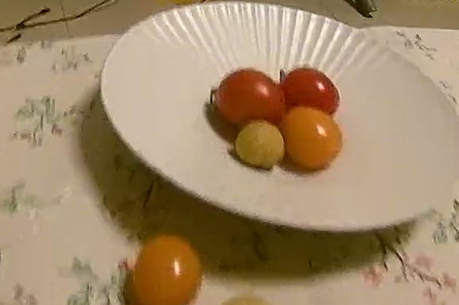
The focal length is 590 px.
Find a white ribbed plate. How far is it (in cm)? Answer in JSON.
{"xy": [149, 57], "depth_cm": 34.0}
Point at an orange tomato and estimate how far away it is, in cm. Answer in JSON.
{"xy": [161, 278], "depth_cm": 24.5}
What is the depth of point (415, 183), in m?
0.30
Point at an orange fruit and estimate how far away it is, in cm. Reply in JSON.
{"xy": [311, 138], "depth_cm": 31.7}
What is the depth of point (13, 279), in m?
0.25
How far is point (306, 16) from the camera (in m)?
0.40
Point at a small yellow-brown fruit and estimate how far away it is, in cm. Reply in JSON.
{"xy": [258, 144], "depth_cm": 31.2}
